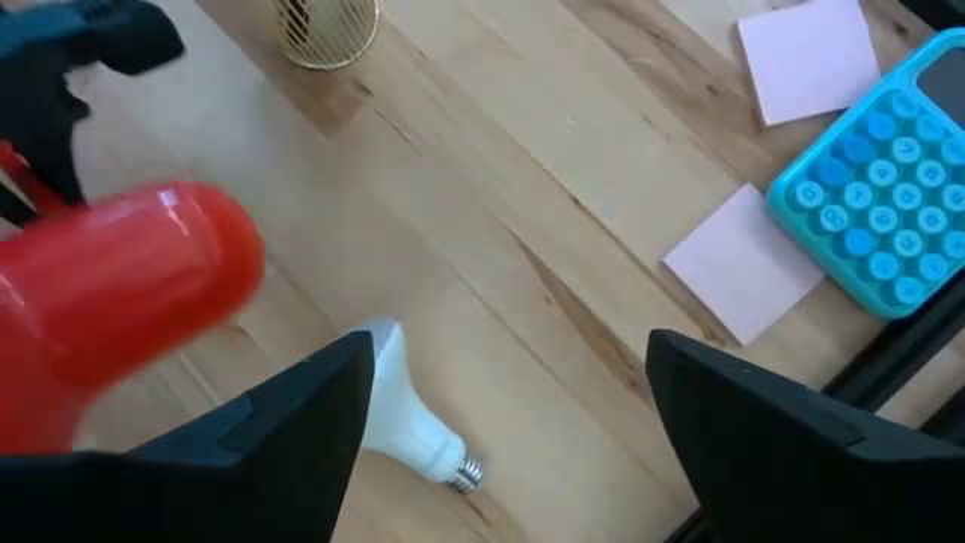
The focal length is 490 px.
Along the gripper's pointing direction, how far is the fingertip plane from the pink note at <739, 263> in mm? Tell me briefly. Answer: 201 millimetres or so.
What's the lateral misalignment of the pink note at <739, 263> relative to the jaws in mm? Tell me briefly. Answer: About 155 millimetres right, I think.
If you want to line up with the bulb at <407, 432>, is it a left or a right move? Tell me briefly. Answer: Left, judging by the image.
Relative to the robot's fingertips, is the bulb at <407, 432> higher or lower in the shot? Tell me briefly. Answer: In the shot, the bulb at <407, 432> appears lower than the robot's fingertips.
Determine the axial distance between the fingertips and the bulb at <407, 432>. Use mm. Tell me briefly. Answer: Roughly 135 millimetres ahead of the tips.
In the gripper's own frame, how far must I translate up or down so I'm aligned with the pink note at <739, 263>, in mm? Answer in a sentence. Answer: Move 50 millimetres down.
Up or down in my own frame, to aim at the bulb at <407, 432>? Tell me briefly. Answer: Down, in the camera frame.
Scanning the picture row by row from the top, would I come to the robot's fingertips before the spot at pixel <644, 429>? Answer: Yes.
